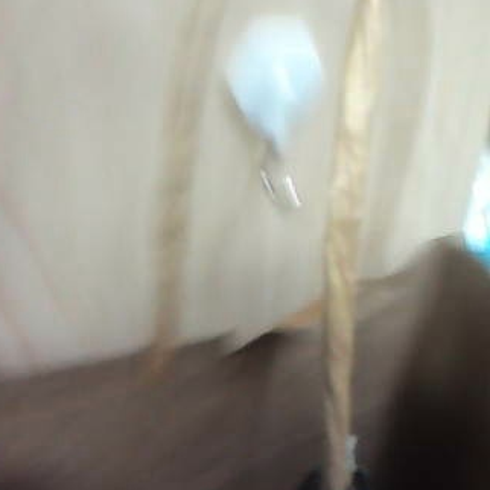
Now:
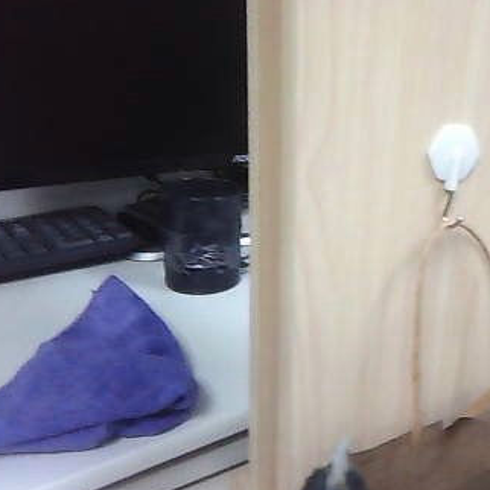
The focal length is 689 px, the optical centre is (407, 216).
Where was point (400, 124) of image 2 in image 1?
[163, 36]
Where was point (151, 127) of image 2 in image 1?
out of view
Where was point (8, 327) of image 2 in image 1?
out of view
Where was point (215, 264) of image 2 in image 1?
out of view
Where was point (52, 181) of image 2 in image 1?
out of view
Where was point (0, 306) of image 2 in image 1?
out of view
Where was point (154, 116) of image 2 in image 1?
out of view
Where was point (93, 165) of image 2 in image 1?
out of view
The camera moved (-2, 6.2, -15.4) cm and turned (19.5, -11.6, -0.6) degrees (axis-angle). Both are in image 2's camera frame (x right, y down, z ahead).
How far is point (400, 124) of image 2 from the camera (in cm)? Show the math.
In image 1: (163, 36)
Lens distortion: small
Corrected for the turn = (163, 36) rotated by (-19.5, 11.6, 0.6) degrees = (318, 276)
Shift in y = 276 - 124 = 152 px
Pixels from centre = 276 - 216 = 60 px
Depth = (focal length * move down - pixels from centre * move ahead) / shift = (689 * 6.2 - 60 * (-15.4)) / 152 = (4271.8 - (-924)) / 152 = 5195.8 / 152 = 34.2 cm
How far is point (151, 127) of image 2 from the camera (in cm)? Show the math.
In image 1: out of view, so can't triangulate
Estimated depth ~ 75.7 cm
